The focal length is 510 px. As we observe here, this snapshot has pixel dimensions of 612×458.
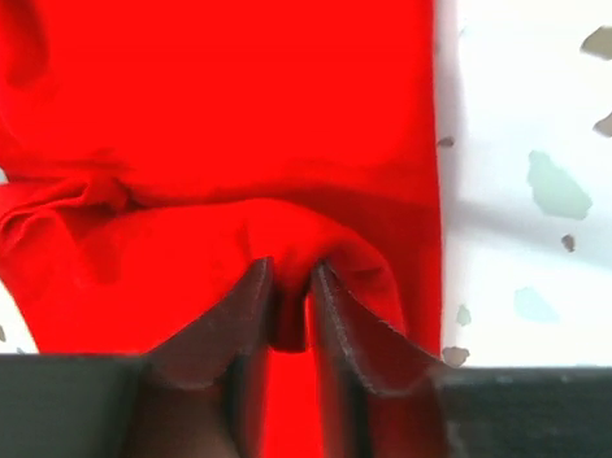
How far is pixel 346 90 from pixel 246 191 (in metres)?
0.058

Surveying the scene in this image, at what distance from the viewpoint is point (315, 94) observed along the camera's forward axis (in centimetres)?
16.3

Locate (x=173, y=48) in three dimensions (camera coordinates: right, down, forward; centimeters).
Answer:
(-4.9, -6.7, 18.4)

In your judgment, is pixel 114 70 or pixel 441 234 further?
pixel 114 70

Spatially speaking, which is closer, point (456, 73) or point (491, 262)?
point (456, 73)

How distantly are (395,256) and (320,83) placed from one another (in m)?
0.062

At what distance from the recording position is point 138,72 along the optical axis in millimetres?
197

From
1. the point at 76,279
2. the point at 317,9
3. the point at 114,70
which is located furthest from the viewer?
the point at 76,279

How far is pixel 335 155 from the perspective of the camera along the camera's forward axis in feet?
0.550

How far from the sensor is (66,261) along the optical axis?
229mm

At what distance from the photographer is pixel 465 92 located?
144 millimetres

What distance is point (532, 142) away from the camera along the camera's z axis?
5.54 inches

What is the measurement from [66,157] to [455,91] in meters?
0.175

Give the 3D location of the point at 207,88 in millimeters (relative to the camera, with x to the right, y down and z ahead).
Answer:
(-36, -51, 183)

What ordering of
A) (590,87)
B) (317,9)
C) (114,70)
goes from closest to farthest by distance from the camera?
(590,87) < (317,9) < (114,70)

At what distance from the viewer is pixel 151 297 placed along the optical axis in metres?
0.215

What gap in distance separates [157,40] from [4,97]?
8.6 centimetres

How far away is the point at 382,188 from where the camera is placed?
165 mm

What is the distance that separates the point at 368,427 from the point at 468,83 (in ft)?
0.380

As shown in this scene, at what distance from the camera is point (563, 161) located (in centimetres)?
13.9

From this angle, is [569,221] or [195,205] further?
[195,205]

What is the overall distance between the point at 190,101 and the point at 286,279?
8.2 centimetres

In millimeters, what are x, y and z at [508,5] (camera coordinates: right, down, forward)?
(52, -57, 129)
